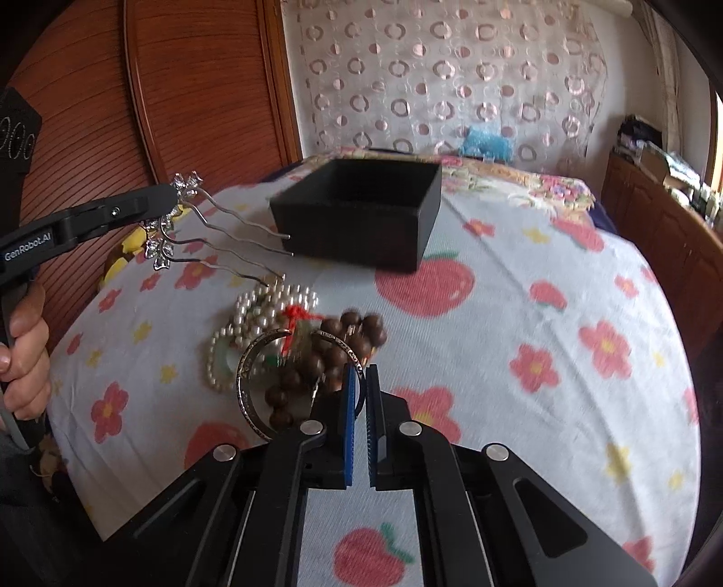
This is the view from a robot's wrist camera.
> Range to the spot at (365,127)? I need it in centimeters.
185.5
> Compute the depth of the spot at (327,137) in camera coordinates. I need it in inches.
79.1
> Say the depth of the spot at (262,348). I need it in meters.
0.157
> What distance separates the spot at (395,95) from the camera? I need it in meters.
1.587
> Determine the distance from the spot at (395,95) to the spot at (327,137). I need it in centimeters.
68.8
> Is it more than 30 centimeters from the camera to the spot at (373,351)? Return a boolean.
False
